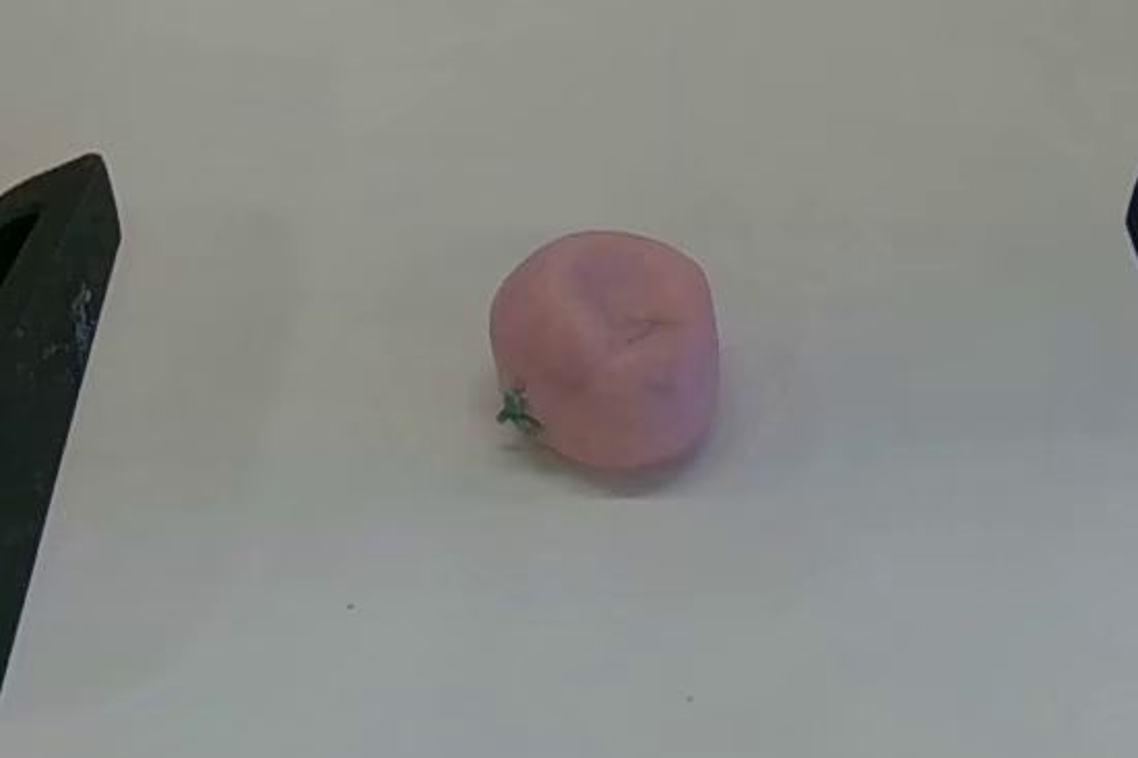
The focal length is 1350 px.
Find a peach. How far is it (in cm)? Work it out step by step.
Position in the image: (602, 319)
Edges: (592, 231), (618, 471)
Size in pixels = sqrt((618 - 592)**2 + (471 - 231)**2) = 241 px
Actual size ~ 7.0 cm
Distance from the camera = focal length * actual size / size in pixels = 1350 * 7.0 / 241 = 39.2 cm
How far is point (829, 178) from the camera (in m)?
0.490
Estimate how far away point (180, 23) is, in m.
0.578
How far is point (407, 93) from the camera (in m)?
0.535
